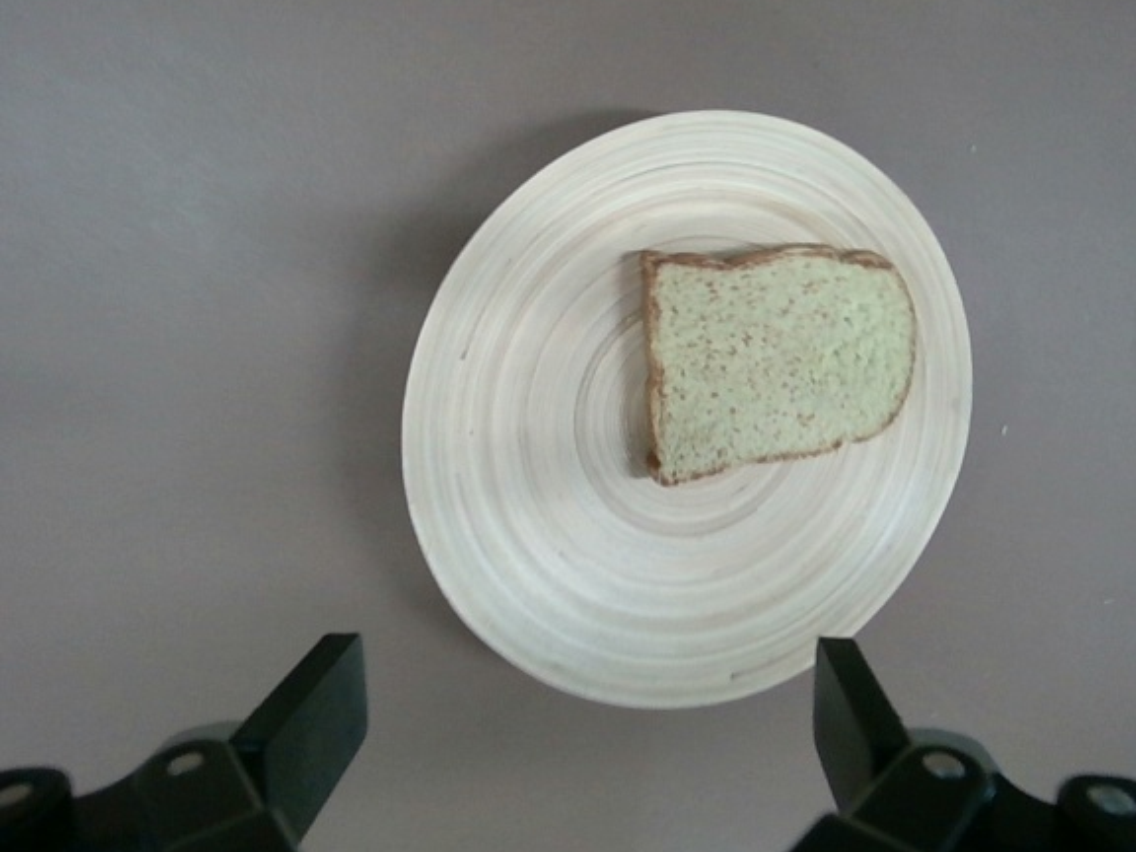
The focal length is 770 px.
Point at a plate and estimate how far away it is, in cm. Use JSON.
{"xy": [638, 592], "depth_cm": 41.7}
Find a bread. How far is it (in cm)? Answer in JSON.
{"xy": [781, 350], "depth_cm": 39.0}
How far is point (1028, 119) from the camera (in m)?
0.45
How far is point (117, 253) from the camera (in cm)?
31.6
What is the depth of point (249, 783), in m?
0.10
